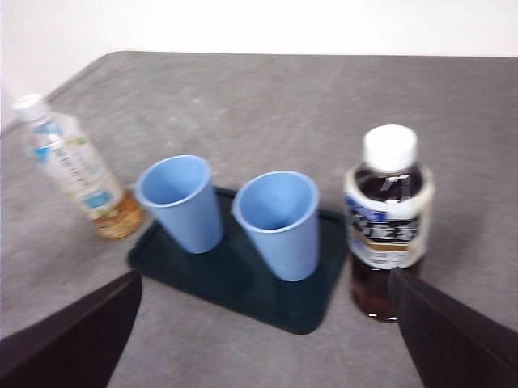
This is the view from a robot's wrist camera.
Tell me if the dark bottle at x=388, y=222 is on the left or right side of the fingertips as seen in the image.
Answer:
right
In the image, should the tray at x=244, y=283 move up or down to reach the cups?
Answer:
up
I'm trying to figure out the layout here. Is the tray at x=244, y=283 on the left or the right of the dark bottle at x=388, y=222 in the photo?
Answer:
left
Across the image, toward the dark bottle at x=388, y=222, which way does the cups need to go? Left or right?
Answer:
right
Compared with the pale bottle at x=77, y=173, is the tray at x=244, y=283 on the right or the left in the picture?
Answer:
right
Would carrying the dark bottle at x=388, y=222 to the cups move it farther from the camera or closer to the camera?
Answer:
farther
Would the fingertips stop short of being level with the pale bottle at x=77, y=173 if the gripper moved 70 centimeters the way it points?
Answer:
no
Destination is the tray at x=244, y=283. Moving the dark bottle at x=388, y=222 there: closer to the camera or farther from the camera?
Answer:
farther
